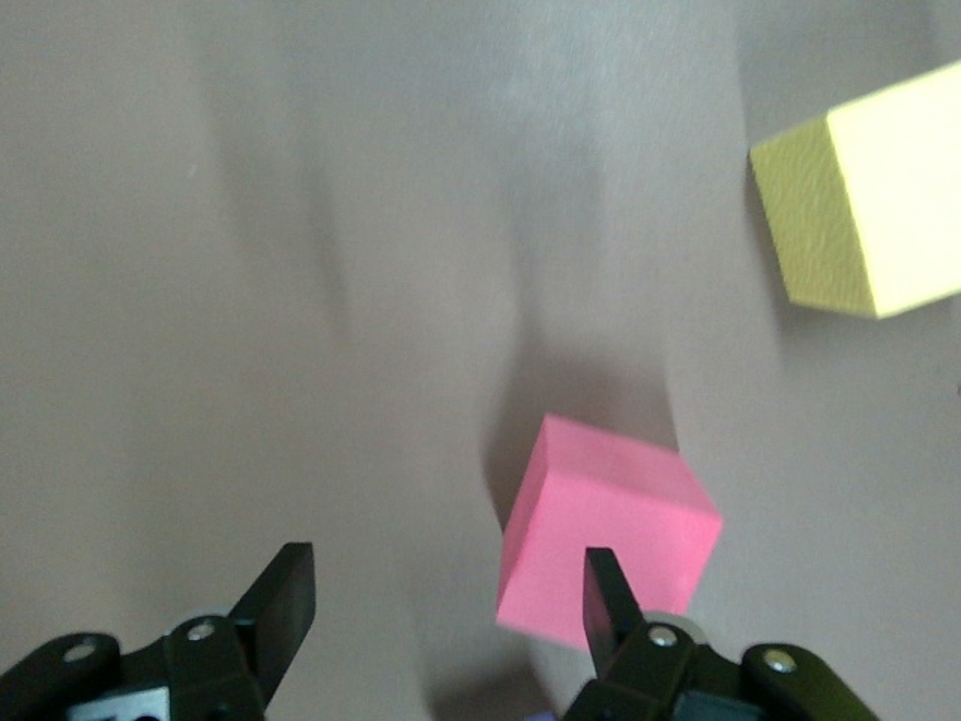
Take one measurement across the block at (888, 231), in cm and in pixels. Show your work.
Real size: about 6.1 cm
Endpoints: (853, 103), (909, 308)
Size in the image = sqrt((909 - 853)^2 + (308 - 103)^2) = 213 px
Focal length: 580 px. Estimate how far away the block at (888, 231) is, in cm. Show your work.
Distance from the camera = focal length * real size / size in the image = 580 * 6.1 / 213 = 16.6 cm
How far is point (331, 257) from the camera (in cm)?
24.1
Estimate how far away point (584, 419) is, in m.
0.246
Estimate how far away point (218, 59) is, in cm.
22.9
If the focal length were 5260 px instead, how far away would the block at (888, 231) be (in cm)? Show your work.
Distance from the camera = focal length * real size / size in the image = 5260 * 6.1 / 213 = 150.6 cm
